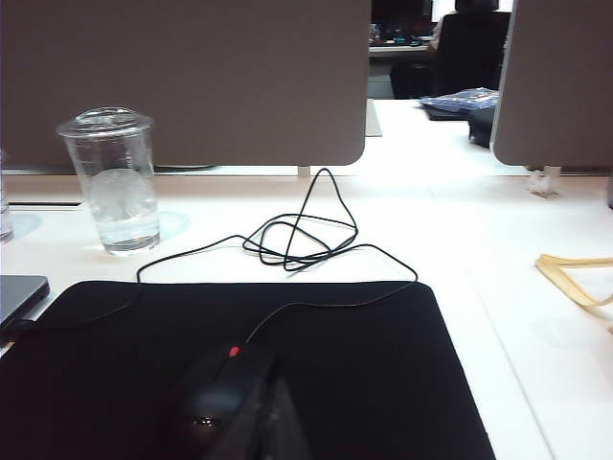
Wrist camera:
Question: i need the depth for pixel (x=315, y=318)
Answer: That's 37.9 centimeters.

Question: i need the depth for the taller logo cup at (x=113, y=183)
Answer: That's 45.8 centimeters.

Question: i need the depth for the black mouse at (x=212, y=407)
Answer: That's 26.5 centimeters.

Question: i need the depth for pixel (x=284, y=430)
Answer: That's 8.1 centimeters.

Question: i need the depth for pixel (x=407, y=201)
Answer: That's 62.5 centimeters.

